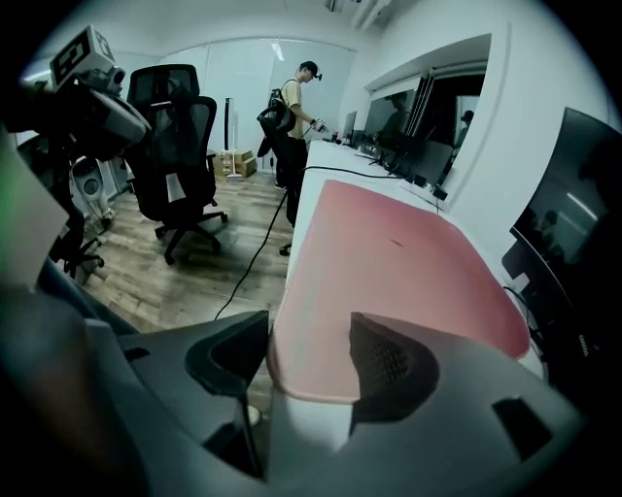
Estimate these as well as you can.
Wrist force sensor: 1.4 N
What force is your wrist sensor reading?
1.4 N
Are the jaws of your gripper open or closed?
Open
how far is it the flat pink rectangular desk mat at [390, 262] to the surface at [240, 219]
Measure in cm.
144.6 cm
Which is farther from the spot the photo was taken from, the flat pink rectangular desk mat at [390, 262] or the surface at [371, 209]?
The surface at [371, 209]
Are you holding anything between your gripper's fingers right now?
No, my gripper's fingers are apart with nothing held between them.
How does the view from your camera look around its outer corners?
Dark, with fisheye distortion
